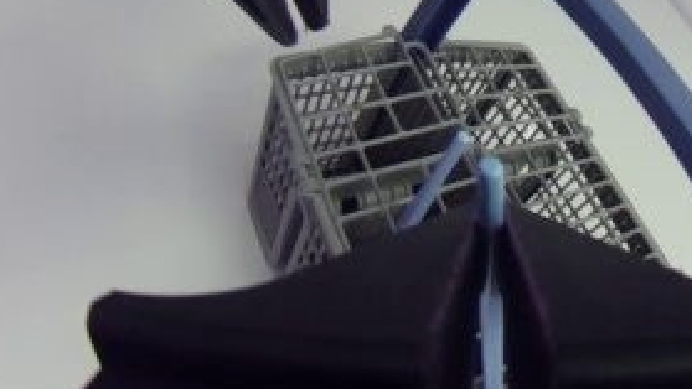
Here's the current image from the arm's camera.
Which one is closer to the lens, the point at x=311, y=75 or the point at x=120, y=157, in this image?
A: the point at x=120, y=157
B: the point at x=311, y=75
B

Based on this photo, what's the distance between the point at x=63, y=97 and the point at x=120, y=157?
A: 4 centimeters
B: 9 centimeters
C: 3 centimeters
D: 6 centimeters
D

what depth is the point at x=93, y=149 at
A: 22 centimeters
B: 32 centimeters
B

Tell me how far into the scene the point at x=93, y=266 sits, measured from the camera.
A: 29 centimeters
B: 131 centimeters
C: 279 centimeters
D: 61 centimeters
A

Estimate the distance between the camera and the point at x=375, y=122.
A: 24 centimeters
B: 7 centimeters
C: 16 centimeters
D: 10 centimeters
A

Measure the point at x=93, y=266 to the point at x=93, y=149, straight line.
A: 3 centimeters
B: 7 centimeters
C: 5 centimeters
B

